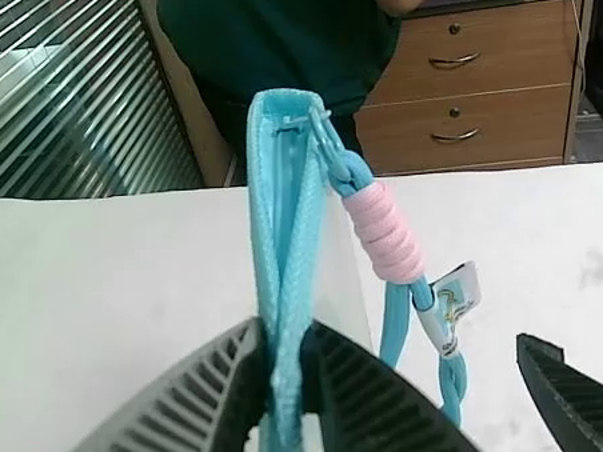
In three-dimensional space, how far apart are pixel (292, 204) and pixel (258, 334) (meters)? Around 0.035 meters, point to point.
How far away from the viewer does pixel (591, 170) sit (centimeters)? Estimated at 54.0 centimeters.
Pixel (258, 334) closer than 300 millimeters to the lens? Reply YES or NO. YES.
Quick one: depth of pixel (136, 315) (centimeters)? About 49.2 centimeters.
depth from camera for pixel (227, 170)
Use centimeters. It's roughly 144.5 centimeters from the lens.
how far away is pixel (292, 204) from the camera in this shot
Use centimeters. The camera is 15.4 centimeters from pixel (292, 204).
